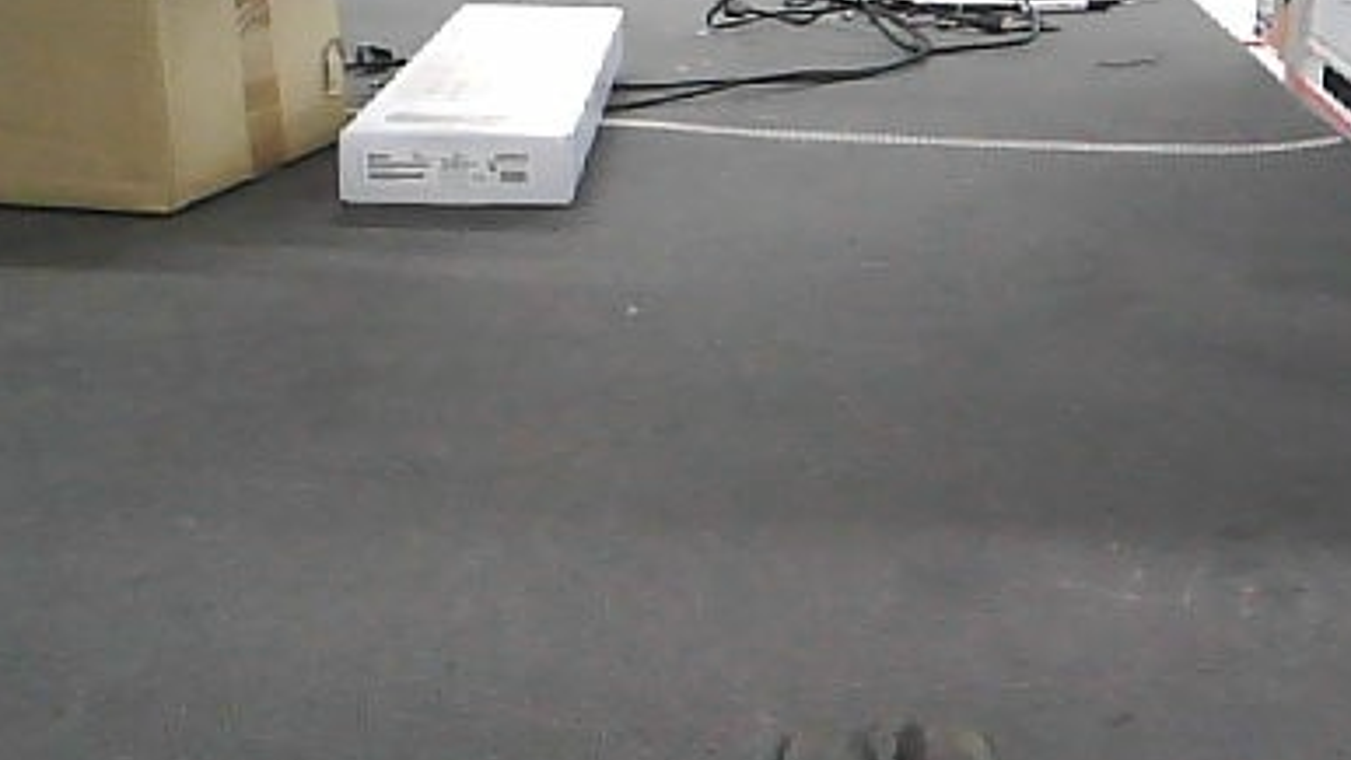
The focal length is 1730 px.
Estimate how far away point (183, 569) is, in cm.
57.1
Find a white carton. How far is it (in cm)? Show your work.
Location: (488, 120)
Edge pixels: (372, 105), (603, 105)
Size in the image = 603 - 372 = 231 px
Physical size ≈ 14.6 cm
Depth = focal length * physical size / size in the image = 1730 * 14.6 / 231 = 109.3 cm
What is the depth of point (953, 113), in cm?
140.0
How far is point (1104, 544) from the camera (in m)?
0.611
